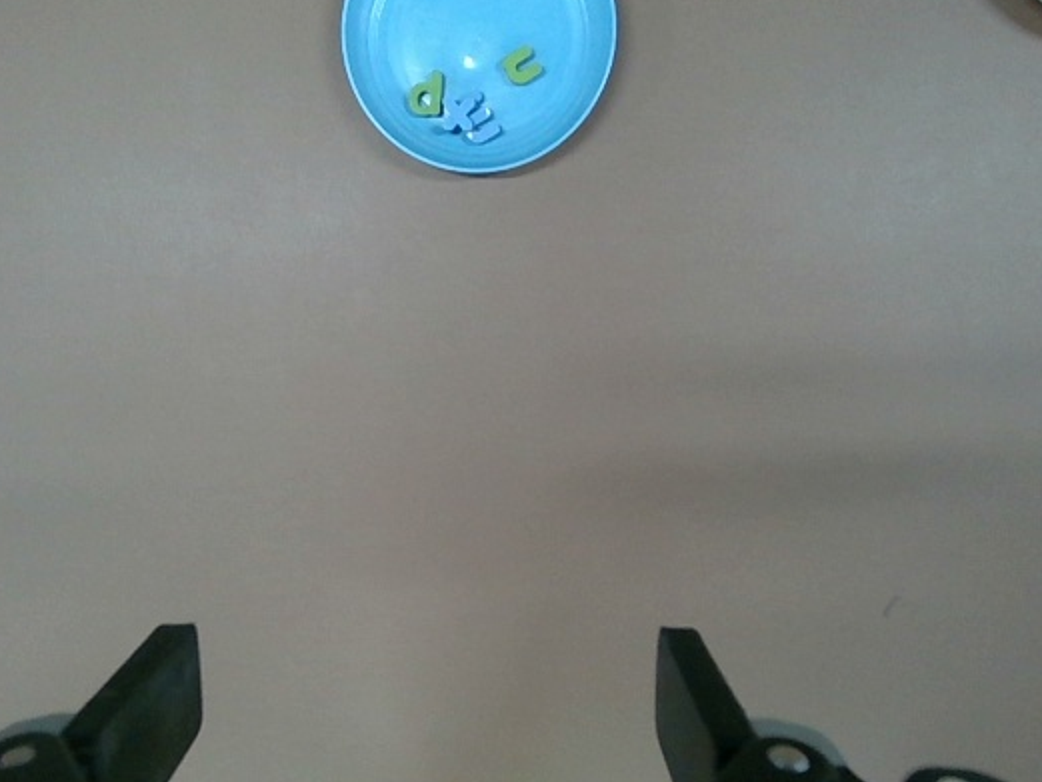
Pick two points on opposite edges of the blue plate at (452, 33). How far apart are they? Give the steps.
Actual size ≈ 20.1 cm
Edges: (341, 33), (619, 33)
Size in the image = 619 - 341 = 278 px
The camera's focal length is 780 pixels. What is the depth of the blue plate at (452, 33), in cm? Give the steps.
Distance from the camera = focal length * actual size / size in the image = 780 * 20.1 / 278 = 56.4 cm
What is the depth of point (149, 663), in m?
0.131
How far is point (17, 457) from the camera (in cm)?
64.3
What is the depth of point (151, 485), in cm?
64.1
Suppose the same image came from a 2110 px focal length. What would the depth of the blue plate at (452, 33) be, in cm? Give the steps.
Distance from the camera = focal length * actual size / size in the image = 2110 * 20.1 / 278 = 152.6 cm
